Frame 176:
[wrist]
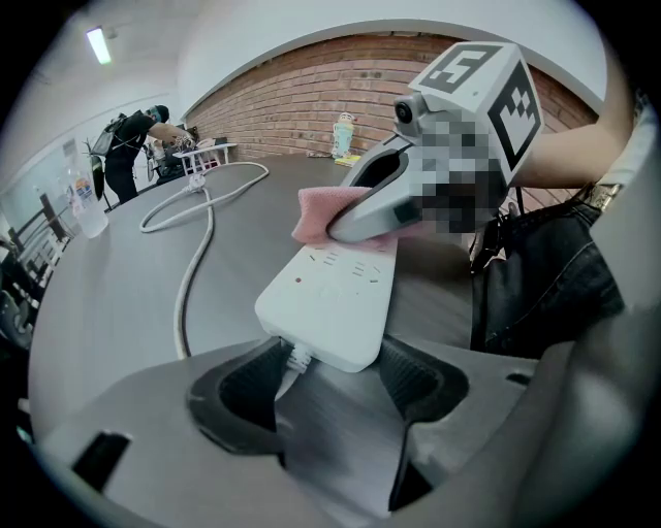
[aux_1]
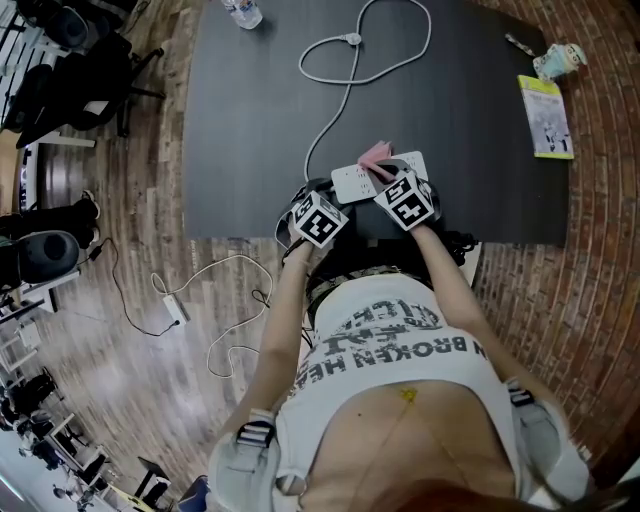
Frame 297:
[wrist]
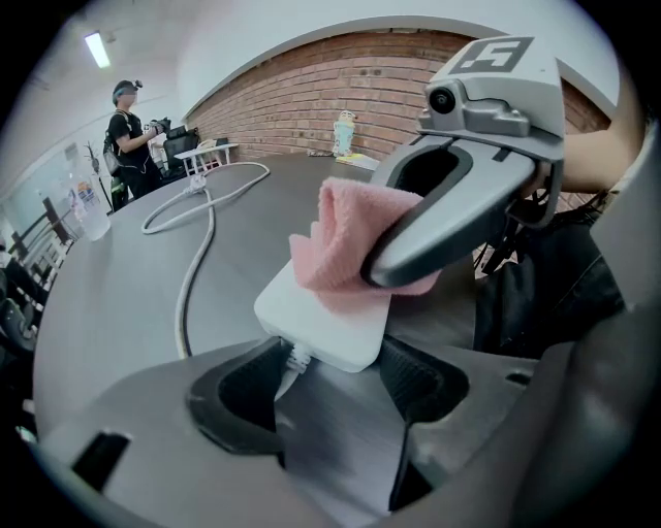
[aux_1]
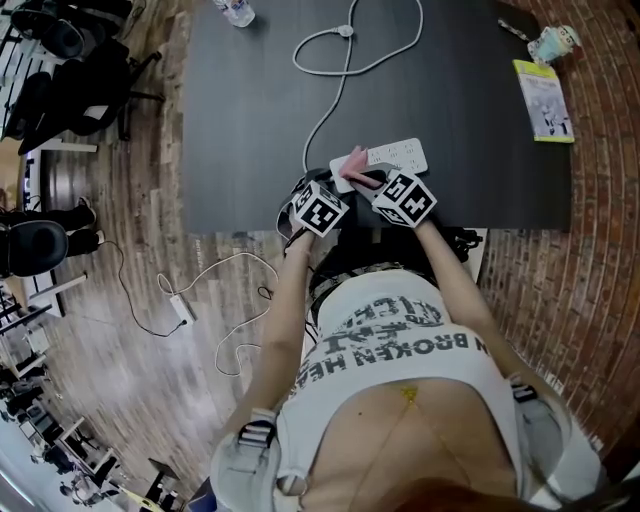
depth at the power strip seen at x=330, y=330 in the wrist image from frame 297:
3.4 in
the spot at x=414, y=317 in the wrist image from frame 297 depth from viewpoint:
5.0 in
